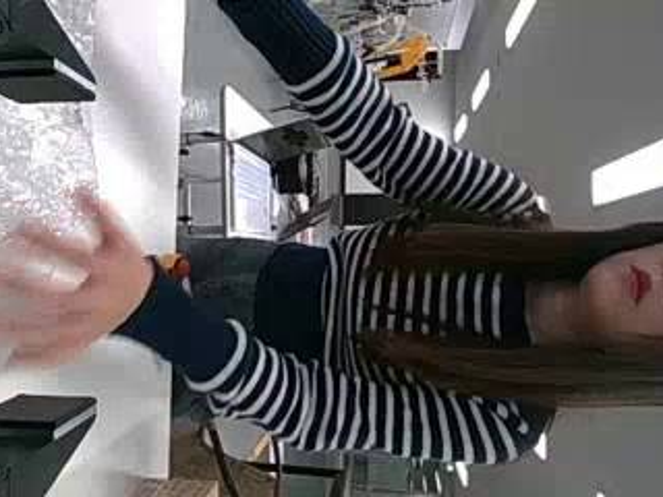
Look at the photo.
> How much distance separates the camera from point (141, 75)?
Maybe 1.8ft.
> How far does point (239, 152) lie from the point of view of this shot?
4.1ft from the camera.
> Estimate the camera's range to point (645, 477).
Somewhere near 8.9ft.
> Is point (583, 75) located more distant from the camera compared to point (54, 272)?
Yes
